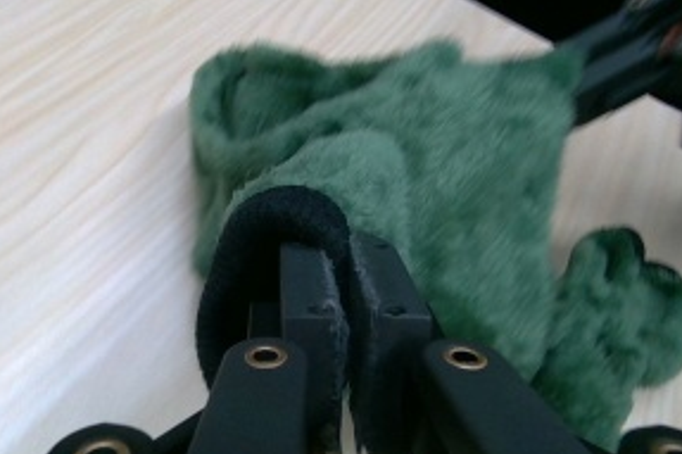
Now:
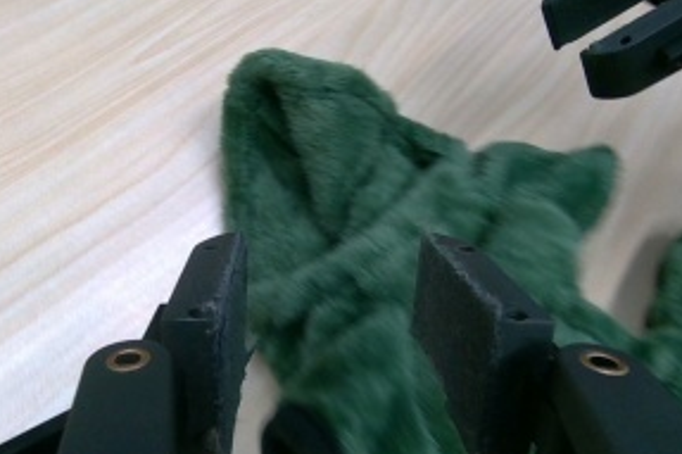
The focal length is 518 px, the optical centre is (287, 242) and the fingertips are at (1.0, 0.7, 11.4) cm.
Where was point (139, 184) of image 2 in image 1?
[2, 223]
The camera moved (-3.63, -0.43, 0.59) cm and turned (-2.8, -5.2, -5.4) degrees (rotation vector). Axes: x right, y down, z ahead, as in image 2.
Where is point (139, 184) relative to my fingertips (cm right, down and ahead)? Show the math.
Same point in image 1: (2, 223)
Lens distortion: small
With the camera's turn undone = (2, 223) rotated by (2.8, 5.2, 5.4) degrees = (63, 175)
Shift in x = 63 - 139 = -76 px
Pixels from centre = 63 - 287 = -224 px
Depth = (focal length * move right - pixels from centre * move ahead) / shift = (518 * (-3.63) - (-224) * 0.59) / (-76) = (-1880.34 - (-132.16)) / (-76) = -1748.18 / (-76) = 23.0 cm
Right of the camera = (x - centre x) * depth / focal length = (139 - 287) * 23.0 / 518 = -6.6 cm
Down from the camera = (y - centre y) * depth / focal length = (184 - 242) * 23.0 / 518 = -2.6 cm
Offset = (right, down, depth) - fingertips = (-6.6, -2.6, 23.0) - (1.0, 0.7, 11.4) = (-7.6, -3.3, 11.6) cm
Would the fingertips close on that exact spot? no
